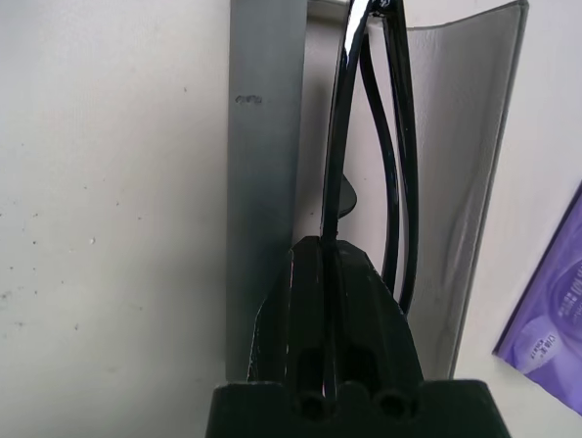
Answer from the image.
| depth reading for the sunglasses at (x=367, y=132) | 159 mm |
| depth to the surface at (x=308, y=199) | 161 mm |
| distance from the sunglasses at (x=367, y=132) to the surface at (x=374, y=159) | 12 mm |
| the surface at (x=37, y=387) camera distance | 145 mm |
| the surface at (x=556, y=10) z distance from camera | 180 mm |
